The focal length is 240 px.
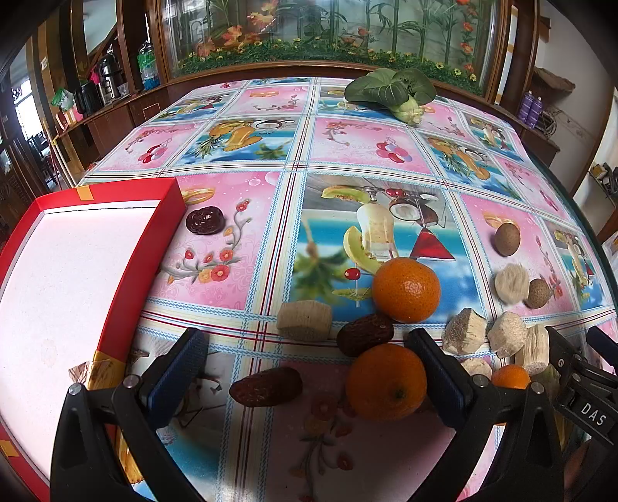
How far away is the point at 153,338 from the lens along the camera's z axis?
0.109 m

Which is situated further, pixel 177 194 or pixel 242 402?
pixel 177 194

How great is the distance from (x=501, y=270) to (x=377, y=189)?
121 mm

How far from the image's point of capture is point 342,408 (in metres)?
0.093

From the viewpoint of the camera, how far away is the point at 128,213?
0.158 metres

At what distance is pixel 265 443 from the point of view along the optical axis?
8.2 cm

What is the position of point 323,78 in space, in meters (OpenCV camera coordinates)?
(0.033, -0.366, 0.375)

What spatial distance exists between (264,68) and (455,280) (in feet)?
3.951

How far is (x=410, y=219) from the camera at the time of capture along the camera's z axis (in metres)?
0.164

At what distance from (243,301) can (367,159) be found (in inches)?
6.89

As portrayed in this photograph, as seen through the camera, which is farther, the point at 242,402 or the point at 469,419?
the point at 242,402

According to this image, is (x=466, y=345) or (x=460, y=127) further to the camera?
(x=460, y=127)

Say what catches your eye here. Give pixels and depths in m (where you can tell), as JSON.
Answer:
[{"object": "dark round fruit", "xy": [205, 221], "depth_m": 0.144}, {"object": "red box", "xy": [77, 270]}, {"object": "date", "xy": [267, 386], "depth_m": 0.086}]

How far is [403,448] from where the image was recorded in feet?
0.256

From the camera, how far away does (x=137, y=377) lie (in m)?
0.063

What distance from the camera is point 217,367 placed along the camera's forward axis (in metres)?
0.103

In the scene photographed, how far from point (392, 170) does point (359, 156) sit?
0.035 meters

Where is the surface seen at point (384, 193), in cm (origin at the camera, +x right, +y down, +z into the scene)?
(6.3, -5.5, 18.0)
